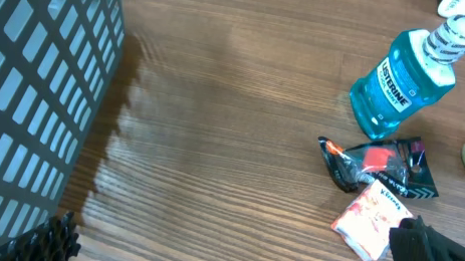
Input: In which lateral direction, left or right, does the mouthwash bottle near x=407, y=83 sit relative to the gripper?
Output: Right.
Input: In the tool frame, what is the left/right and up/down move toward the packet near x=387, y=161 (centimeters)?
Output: Right by 17.9 centimeters, then down by 13.5 centimeters.
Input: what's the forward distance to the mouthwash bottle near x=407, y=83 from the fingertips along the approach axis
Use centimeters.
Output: 23.4 centimeters.
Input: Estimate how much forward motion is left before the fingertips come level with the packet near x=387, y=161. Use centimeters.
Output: 24.8 centimeters.
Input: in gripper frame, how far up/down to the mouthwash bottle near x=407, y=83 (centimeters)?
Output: Down by 3.5 centimeters.
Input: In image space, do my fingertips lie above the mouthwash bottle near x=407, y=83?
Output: No.
